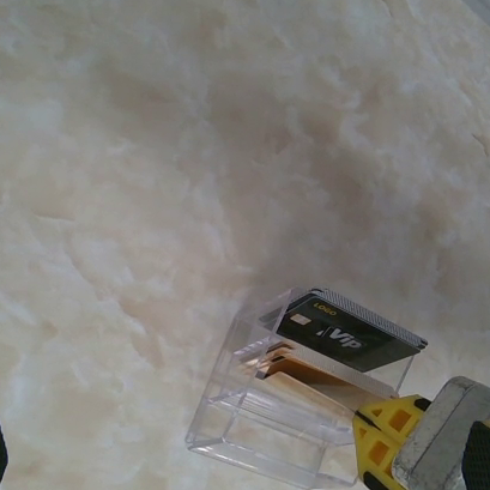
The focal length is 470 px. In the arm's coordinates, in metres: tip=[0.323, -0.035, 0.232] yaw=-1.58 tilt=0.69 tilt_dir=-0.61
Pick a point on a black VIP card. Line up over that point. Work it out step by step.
Black VIP card: at (322, 321)
Spot straight below the gripper: (85, 354)
Error right in the picture: about 0.130 m
Error up in the picture: about 0.021 m
Picture right, in the arm's axes = (cos(yaw), sin(yaw)) = (cos(-1.58), sin(-1.58)) = (-0.009, -1.000)
Picture up, in the arm's axes = (-sin(yaw), cos(yaw)) = (1.000, -0.009)
Move = error right * picture right + error up * picture up = 0.130 * (-0.009, -1.000) + 0.021 * (1.000, -0.009) = (0.020, -0.130) m
Goal = tip + move = (0.323, -0.035) + (0.020, -0.130) = (0.343, -0.165) m
Length of the move = sqrt(0.020^2 + (-0.130)^2) = 0.132 m
Already lined up (within 0.02 m)? 0.132 >= 0.02, so no
